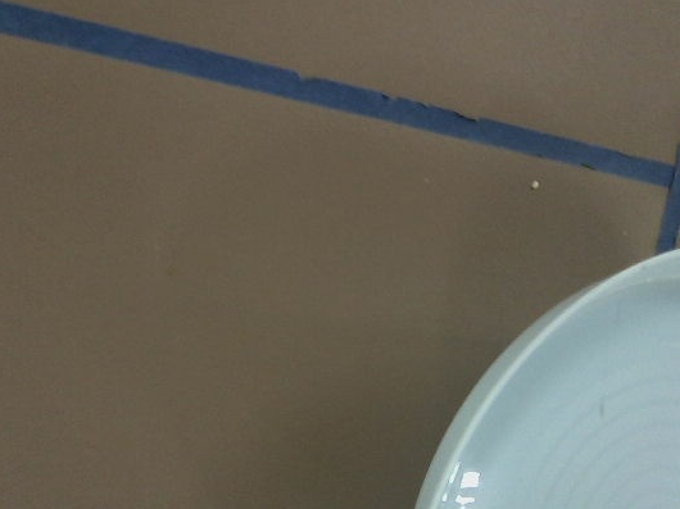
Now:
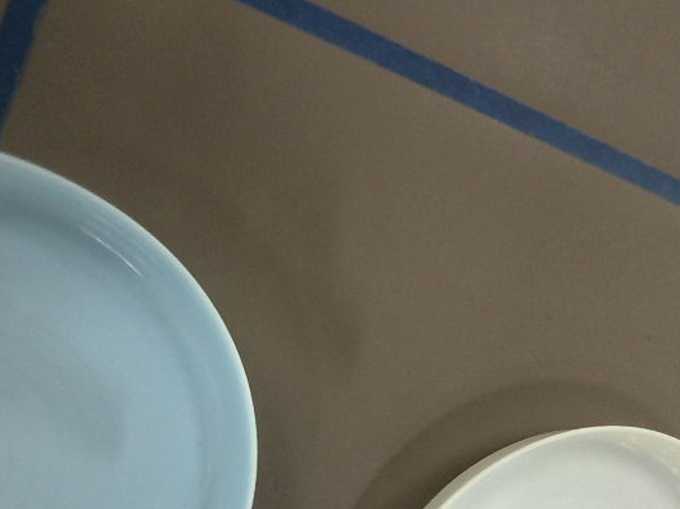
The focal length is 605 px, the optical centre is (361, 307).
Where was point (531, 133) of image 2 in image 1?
out of view
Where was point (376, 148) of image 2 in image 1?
out of view
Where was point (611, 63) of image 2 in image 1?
out of view
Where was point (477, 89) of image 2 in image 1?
out of view
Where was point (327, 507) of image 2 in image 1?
out of view
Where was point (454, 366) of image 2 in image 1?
out of view
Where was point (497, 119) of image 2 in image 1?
out of view
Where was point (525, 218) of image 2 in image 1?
out of view
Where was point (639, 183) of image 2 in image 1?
out of view
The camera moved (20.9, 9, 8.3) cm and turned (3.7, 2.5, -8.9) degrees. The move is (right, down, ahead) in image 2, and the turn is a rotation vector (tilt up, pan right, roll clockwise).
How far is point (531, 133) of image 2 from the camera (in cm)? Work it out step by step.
In image 1: out of view, so can't triangulate
Estimated depth ≈ 22.8 cm
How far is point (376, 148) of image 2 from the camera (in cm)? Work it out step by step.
In image 1: out of view, so can't triangulate
Estimated depth ≈ 21.0 cm
